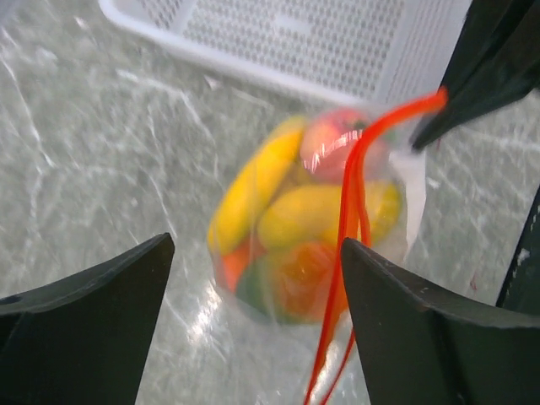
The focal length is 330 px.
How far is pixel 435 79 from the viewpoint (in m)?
0.417

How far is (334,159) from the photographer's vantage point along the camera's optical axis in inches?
10.42

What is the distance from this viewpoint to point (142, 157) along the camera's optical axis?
40.2 cm

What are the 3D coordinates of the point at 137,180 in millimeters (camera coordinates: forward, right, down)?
(398, -158, -30)

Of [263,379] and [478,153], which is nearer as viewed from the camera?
[263,379]

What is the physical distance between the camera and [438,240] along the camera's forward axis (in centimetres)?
38.6

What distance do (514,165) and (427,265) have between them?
0.167m

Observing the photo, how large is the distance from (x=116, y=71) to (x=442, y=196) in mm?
436

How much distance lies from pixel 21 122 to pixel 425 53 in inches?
20.52

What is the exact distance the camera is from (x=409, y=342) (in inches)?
2.95

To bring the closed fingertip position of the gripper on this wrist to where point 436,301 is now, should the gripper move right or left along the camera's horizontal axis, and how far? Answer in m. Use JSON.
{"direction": "right", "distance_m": 0.047}

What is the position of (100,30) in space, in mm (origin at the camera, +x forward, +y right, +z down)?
(428, -220, -228)

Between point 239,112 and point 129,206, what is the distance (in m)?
0.175

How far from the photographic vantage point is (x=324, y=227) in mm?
254

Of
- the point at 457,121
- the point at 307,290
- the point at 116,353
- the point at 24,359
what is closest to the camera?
the point at 24,359

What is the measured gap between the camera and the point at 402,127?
237mm

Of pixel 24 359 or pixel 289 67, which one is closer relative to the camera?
pixel 24 359

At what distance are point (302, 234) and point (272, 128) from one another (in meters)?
0.190

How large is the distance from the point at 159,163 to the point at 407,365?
1.229 feet

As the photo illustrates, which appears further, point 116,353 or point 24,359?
point 116,353

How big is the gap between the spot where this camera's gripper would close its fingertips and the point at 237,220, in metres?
0.138

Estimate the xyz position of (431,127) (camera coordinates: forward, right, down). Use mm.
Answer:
(226, 112, -53)

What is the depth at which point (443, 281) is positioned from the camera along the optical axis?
1.243 ft

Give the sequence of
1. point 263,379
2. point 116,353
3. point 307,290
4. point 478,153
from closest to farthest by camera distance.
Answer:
1. point 116,353
2. point 307,290
3. point 263,379
4. point 478,153

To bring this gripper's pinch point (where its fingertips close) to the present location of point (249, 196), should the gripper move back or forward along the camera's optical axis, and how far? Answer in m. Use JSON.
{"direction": "forward", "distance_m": 0.134}

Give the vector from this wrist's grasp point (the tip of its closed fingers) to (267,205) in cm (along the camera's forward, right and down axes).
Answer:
(12.9, 0.4, -1.7)

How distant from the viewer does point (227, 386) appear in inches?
14.24
